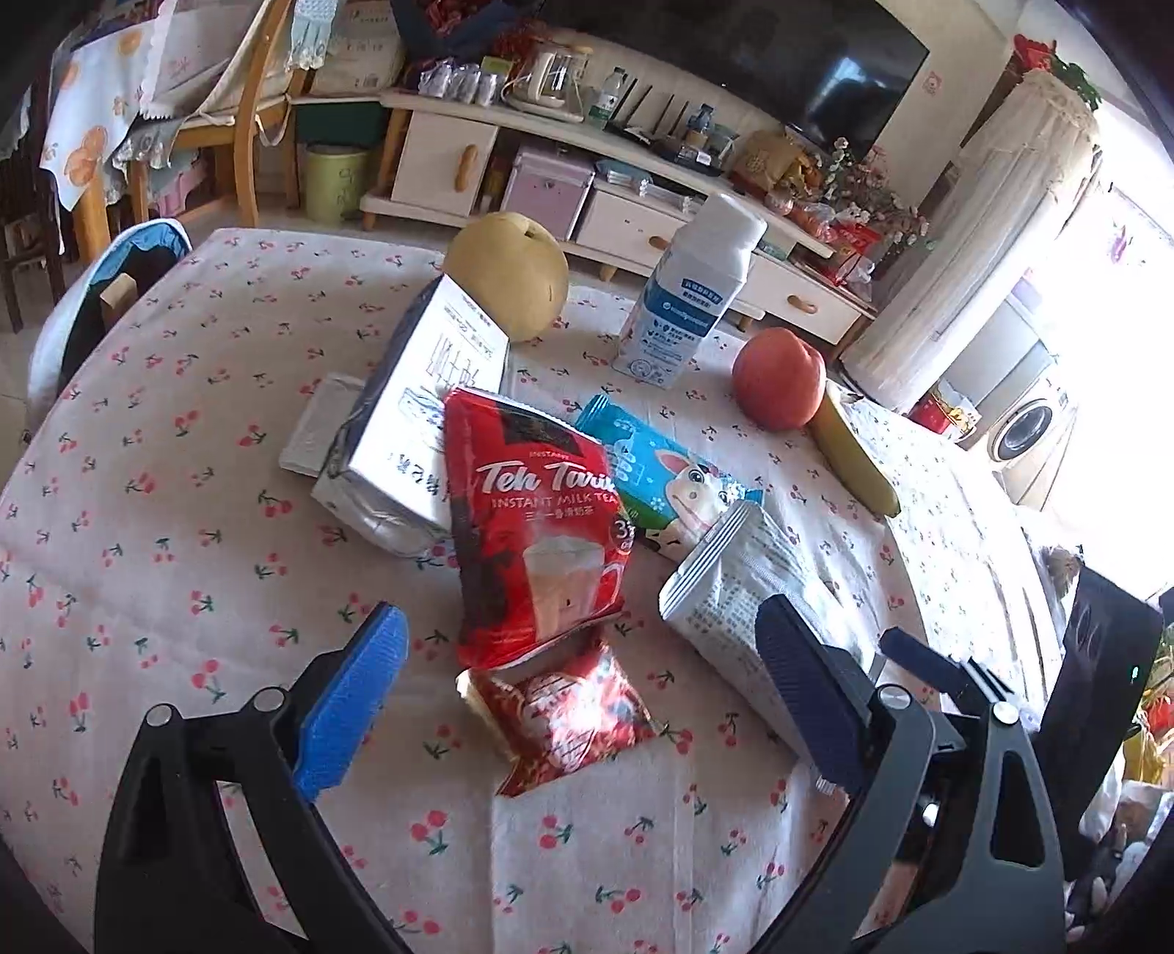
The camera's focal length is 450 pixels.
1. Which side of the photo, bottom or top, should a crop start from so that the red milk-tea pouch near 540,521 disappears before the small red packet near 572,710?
top
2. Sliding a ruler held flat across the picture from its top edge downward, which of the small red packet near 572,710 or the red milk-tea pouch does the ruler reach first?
the red milk-tea pouch
